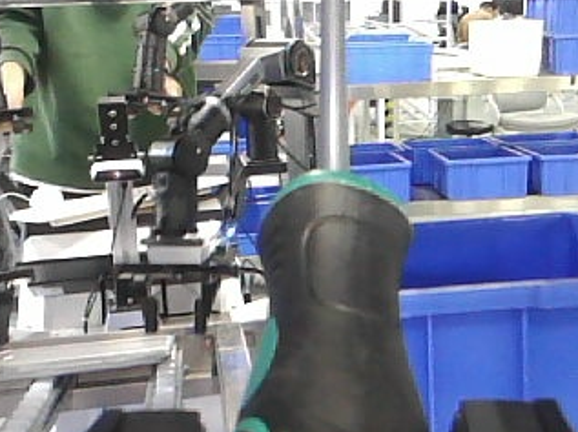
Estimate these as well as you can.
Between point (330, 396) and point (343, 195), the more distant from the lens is point (343, 195).
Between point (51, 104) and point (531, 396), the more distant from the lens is point (51, 104).
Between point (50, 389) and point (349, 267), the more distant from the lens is point (50, 389).
